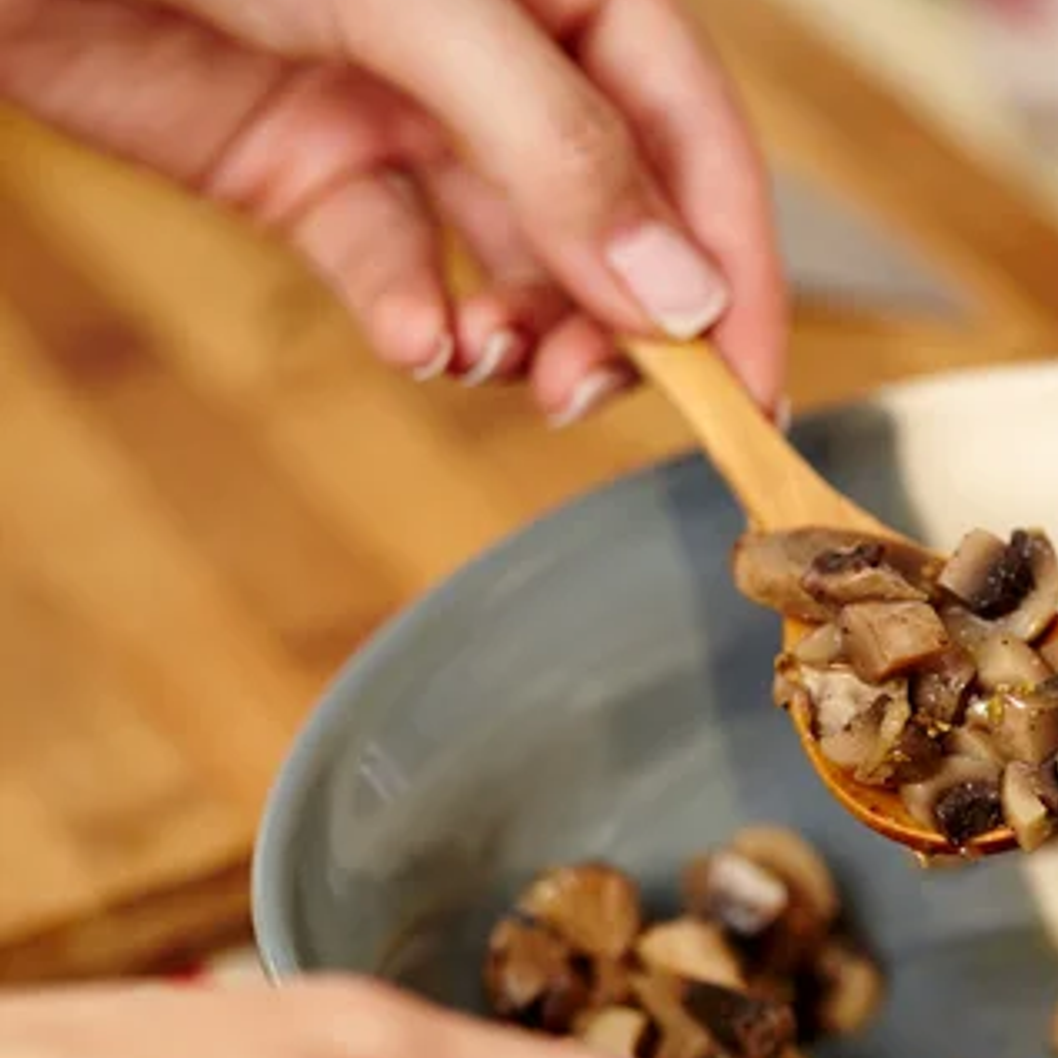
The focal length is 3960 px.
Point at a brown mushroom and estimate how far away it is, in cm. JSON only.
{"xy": [822, 572], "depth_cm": 56.7}
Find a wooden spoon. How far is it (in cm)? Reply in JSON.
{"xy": [792, 505], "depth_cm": 59.2}
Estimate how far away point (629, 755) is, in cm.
61.4
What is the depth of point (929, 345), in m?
0.767
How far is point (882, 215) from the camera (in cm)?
80.5
